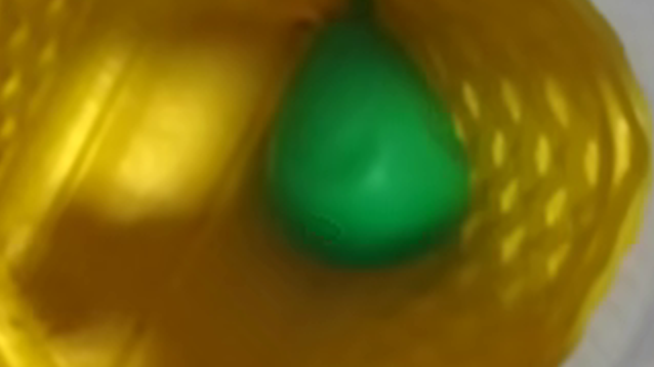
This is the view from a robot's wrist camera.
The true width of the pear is 64 millimetres.
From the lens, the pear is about 236 millimetres away.
